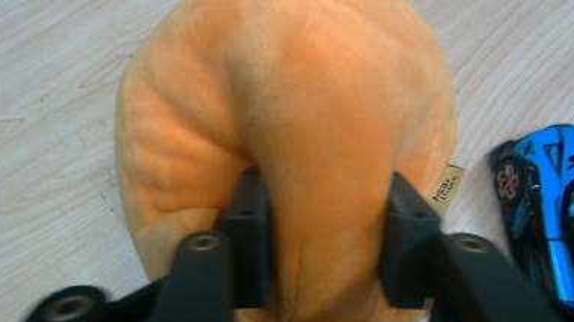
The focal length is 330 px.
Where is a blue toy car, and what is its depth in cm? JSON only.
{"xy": [547, 164], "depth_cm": 15.0}
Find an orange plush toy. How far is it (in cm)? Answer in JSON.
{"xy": [297, 86], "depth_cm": 7.7}
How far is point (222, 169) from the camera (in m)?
0.095
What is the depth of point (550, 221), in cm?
14.1
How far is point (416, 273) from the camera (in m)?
0.077
